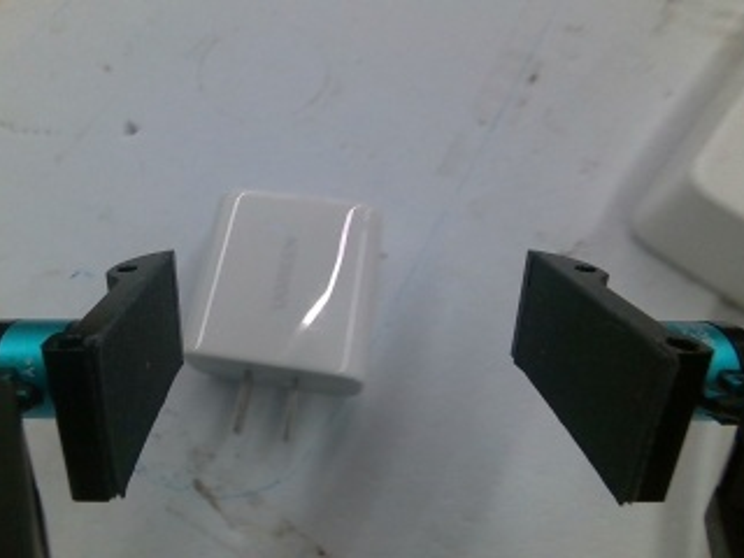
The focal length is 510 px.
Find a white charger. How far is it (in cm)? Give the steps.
Position in the image: (277, 324)
Edges: (195, 305), (370, 326)
Size in pixels = √((370 - 195)² + (326 - 305)²) = 176 px
True size ≈ 4.6 cm
Depth = focal length · true size / size in pixels = 510 · 4.6 / 176 = 13.3 cm
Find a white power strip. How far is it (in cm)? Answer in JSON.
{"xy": [717, 215], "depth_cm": 13.5}
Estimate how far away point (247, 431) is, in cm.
14.5
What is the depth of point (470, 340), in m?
0.153
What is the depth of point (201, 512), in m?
0.137
